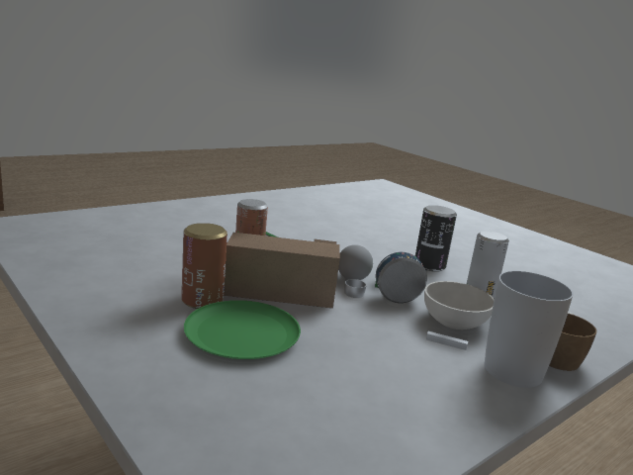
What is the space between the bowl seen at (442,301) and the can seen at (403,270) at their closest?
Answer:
Roughly 1 cm.
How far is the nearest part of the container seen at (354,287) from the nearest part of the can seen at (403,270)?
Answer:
Roughly 2 cm.
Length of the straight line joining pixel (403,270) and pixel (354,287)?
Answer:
Roughly 9 cm.
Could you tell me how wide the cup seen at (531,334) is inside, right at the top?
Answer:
Roughly 9 cm.
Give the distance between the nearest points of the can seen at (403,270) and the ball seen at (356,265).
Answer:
Roughly 3 cm.
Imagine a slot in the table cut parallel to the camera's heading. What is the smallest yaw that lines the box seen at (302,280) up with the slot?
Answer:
Roughly 90 deg.
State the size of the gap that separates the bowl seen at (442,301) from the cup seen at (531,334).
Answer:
Roughly 5 cm.
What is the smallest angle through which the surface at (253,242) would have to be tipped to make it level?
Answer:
Roughly 1 deg.
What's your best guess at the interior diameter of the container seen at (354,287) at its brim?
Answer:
Roughly 4 cm.
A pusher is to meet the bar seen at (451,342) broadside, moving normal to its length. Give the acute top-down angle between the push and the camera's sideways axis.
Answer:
Roughly 72 deg.
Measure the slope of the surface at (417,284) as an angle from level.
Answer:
Roughly 89 deg.
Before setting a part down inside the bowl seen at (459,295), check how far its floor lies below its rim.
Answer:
Roughly 4 cm.
